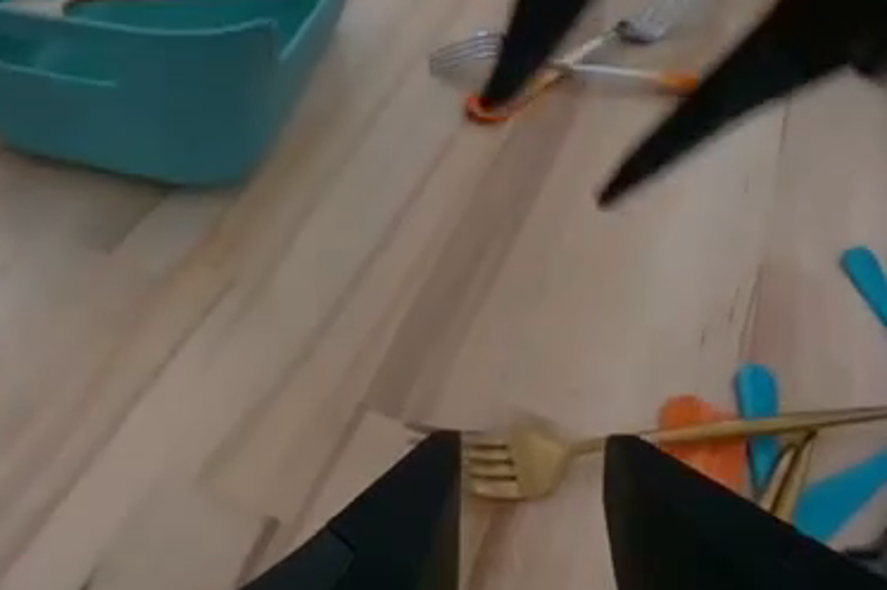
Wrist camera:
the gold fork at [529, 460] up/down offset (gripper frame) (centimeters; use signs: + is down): 8
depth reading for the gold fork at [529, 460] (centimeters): 27
